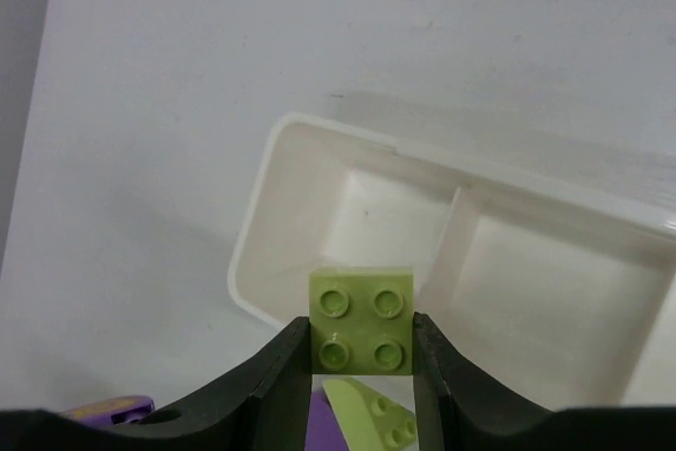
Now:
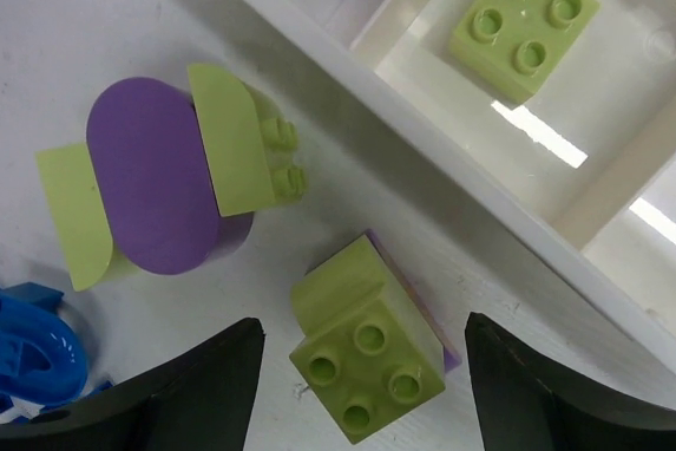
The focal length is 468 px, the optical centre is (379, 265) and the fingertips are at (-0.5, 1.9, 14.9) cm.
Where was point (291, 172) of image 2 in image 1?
[397, 430]
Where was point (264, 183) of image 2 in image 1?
[377, 446]
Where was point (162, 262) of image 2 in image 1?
out of view
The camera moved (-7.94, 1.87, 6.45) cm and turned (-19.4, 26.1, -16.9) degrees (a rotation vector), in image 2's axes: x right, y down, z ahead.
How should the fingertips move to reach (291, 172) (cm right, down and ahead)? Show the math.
Same point in image 1: (397, 430)
Lens distortion: small
With the camera's turn undone = (397, 430) rotated by (19.4, -26.1, 16.9) degrees = (149, 238)
Disparity in x = 149 - 291 = -142 px
Pixels from centre = 149 - 379 = -230 px
Depth = (focal length × move right - pixels from centre × move ahead) / disparity = (468 × (-7.94) - (-230) × 6.45) / (-142) = (-3715.92 - (-1483.5)) / (-142) = -2232.42 / (-142) = 15.7 cm
Right of the camera = (x - centre x) × depth / focal length = (291 - 379) × 15.7 / 468 = -3.0 cm
Down from the camera = (y - centre y) × depth / focal length = (172 - 265) × 15.7 / 468 = -3.1 cm
Offset = (right, down, depth) - fingertips = (-3.0, -3.1, 15.7) - (-0.5, 1.9, 14.9) = (-2.5, -5.0, 0.8) cm
Between the fingers? no
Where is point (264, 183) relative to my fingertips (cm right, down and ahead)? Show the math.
Same point in image 1: (377, 446)
Lens distortion: small
With the camera's turn undone = (377, 446) rotated by (19.4, -26.1, 16.9) degrees = (122, 249)
Disparity in x = 122 - 264 = -142 px
Pixels from centre = 122 - 379 = -257 px
Depth = (focal length × move right - pixels from centre × move ahead) / disparity = (468 × (-7.94) - (-257) × 6.45) / (-142) = (-3715.92 - (-1657.65)) / (-142) = -2058.27 / (-142) = 14.5 cm
Right of the camera = (x - centre x) × depth / focal length = (264 - 379) × 14.5 / 468 = -3.6 cm
Down from the camera = (y - centre y) × depth / focal length = (183 - 265) × 14.5 / 468 = -2.5 cm
Offset = (right, down, depth) - fingertips = (-3.6, -2.5, 14.5) - (-0.5, 1.9, 14.9) = (-3.1, -4.4, -0.4) cm
Between the fingers? no
